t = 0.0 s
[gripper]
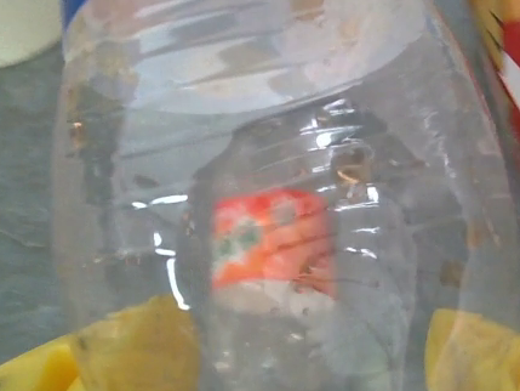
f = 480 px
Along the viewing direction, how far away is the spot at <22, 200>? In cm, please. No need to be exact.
~38 centimeters.
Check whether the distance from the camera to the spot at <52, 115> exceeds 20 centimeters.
Yes.
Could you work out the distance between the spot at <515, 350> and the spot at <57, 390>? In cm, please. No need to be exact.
~7 centimeters.
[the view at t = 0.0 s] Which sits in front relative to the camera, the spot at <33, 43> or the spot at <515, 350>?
The spot at <515, 350>.
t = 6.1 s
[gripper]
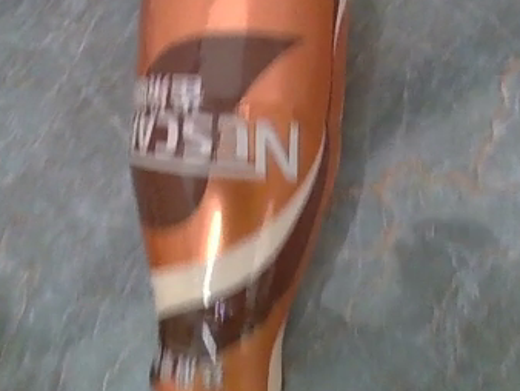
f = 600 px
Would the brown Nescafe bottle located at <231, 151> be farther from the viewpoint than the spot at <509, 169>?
No.
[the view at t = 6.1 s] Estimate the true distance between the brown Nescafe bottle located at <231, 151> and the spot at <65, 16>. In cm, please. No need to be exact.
~12 centimeters.
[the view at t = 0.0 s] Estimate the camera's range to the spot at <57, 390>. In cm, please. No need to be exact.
~7 centimeters.
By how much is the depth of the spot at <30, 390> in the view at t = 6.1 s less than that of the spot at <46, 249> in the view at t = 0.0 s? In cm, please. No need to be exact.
13 centimeters.
